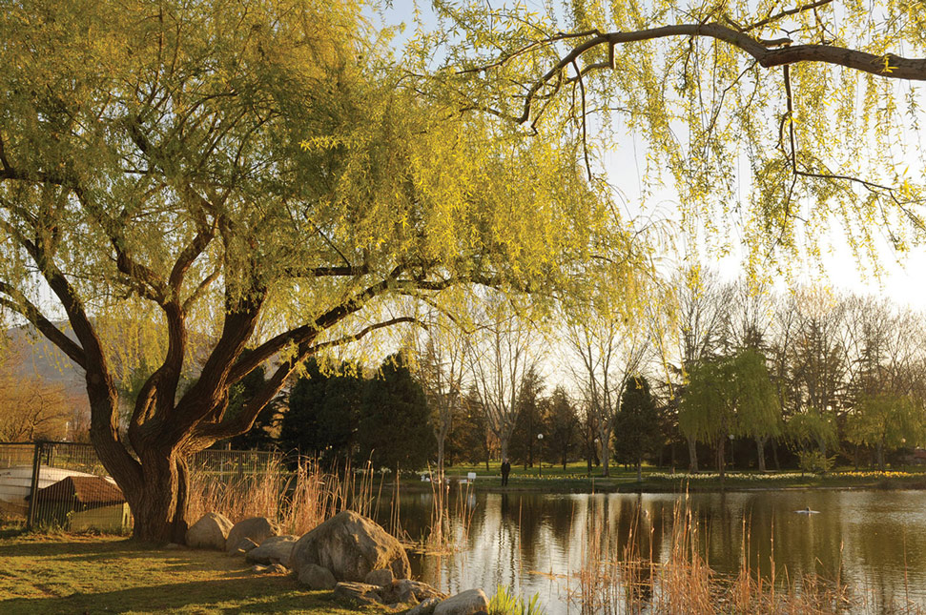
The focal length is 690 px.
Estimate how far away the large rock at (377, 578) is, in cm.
702.7
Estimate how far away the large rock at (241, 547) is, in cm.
831.2
